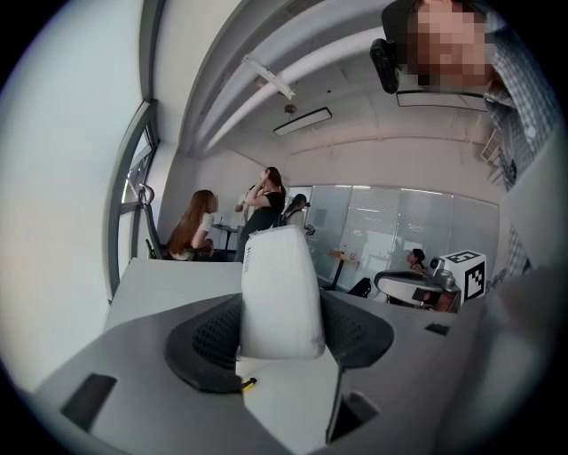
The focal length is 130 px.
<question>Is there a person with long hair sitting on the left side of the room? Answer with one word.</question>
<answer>Yes</answer>
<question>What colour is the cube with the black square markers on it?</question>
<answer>The cube is white.</answer>
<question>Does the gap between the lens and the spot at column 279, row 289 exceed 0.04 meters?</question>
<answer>yep</answer>
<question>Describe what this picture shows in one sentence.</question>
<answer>A fisheye view from a gripper shows a pale, rounded object in the foreground, with several people, small tables and glass panels in a bright room behind it.</answer>
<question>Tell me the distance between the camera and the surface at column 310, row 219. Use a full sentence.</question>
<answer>The estimated depth of the surface at column 310, row 219 from the camera is 3.65 meters.</answer>
